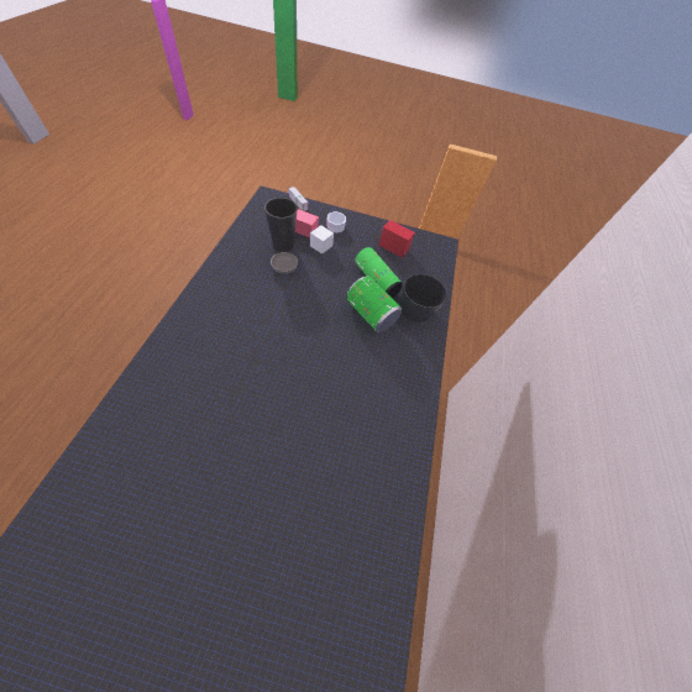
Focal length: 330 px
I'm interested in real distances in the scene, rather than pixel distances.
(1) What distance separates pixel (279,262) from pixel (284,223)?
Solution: ~0.098 m
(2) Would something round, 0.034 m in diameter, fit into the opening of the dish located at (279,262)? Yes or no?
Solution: yes
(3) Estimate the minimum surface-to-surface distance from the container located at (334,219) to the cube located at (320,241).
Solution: ~0.041 m
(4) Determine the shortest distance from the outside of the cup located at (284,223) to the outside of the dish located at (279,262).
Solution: ~0.020 m
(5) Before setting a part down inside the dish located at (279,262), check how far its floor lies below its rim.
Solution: ~0.016 m
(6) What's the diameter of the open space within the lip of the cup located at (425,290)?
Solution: ~0.094 m
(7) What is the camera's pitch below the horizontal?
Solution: ~57 degrees
